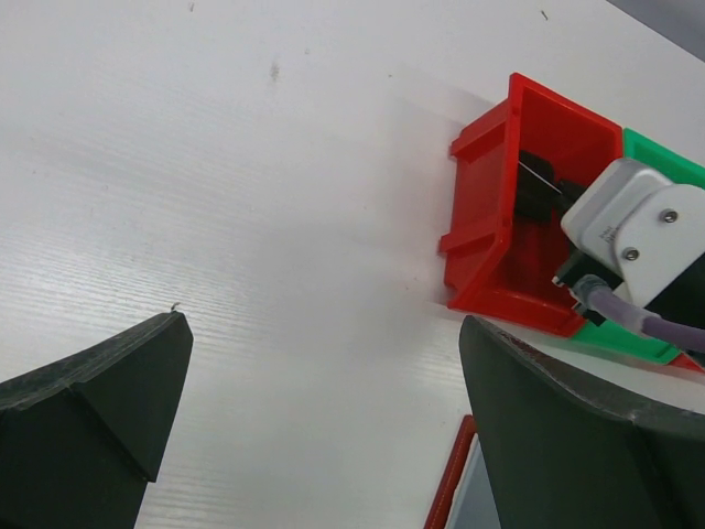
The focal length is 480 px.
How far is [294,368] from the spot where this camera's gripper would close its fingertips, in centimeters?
19.0

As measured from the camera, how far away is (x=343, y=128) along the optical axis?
382 millimetres

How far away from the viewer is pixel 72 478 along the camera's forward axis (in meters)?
0.08

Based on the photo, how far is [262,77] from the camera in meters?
0.36

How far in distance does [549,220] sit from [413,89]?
171 millimetres

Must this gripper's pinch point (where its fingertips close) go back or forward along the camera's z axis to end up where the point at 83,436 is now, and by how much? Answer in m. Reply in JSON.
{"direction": "back", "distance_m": 0.062}

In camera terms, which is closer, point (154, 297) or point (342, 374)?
point (154, 297)

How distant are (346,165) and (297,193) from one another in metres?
0.05

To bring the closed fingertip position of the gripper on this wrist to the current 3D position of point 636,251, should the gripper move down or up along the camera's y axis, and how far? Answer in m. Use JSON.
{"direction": "up", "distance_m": 0.023}

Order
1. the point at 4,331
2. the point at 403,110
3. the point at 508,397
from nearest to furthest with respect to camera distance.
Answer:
1. the point at 508,397
2. the point at 4,331
3. the point at 403,110

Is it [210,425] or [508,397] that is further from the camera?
[210,425]

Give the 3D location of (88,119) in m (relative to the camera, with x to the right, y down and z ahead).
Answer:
(-0.171, -0.094, 0.303)

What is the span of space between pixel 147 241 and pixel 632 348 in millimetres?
407

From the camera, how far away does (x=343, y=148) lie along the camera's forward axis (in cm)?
37.9

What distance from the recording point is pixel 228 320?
12.45 inches

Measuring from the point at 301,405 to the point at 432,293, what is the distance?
0.14 meters

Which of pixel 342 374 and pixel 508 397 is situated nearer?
pixel 508 397

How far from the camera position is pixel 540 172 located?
1.438 ft

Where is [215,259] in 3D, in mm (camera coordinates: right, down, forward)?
(-93, -3, 321)

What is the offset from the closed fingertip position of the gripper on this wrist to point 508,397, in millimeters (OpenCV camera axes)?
(44, 11, -43)

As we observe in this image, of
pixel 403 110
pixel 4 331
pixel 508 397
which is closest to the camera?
pixel 508 397

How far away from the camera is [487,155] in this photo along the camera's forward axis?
380 mm

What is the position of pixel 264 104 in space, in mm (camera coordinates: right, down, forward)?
(-66, -120, 358)

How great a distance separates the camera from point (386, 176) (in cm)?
39.1

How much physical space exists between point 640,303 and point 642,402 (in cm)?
14.2

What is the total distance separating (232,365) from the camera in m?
0.31

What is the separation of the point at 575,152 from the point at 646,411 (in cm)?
40.4
